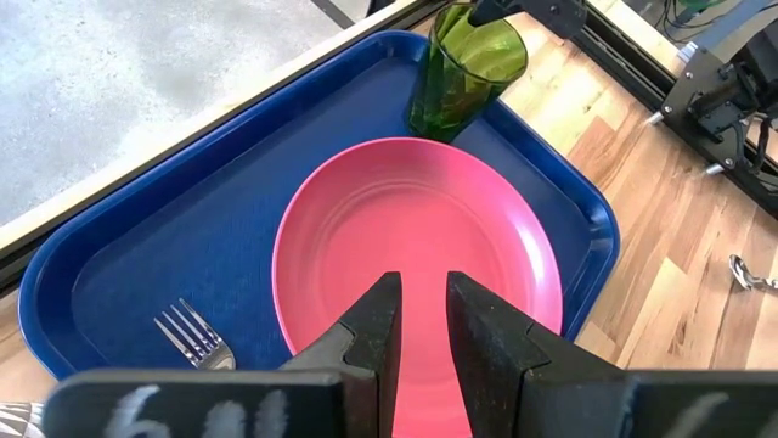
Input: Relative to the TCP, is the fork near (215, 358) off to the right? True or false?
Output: false
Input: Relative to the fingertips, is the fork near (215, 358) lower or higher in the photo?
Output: lower
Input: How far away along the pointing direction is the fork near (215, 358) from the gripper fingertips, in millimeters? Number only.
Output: 136
